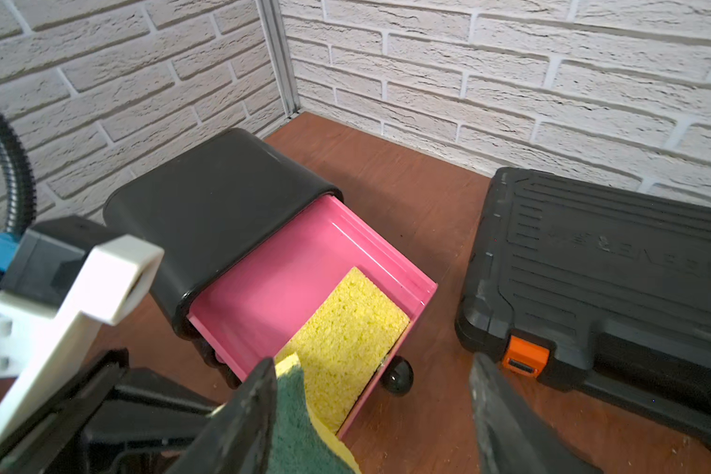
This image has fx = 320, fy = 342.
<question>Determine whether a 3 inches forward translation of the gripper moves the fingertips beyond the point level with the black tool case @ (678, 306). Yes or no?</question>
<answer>no</answer>
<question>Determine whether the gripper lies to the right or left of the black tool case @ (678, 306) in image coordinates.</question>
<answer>left</answer>
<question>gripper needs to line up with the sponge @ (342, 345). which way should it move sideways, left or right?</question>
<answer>left</answer>
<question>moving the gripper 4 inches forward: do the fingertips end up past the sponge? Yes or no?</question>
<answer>no</answer>
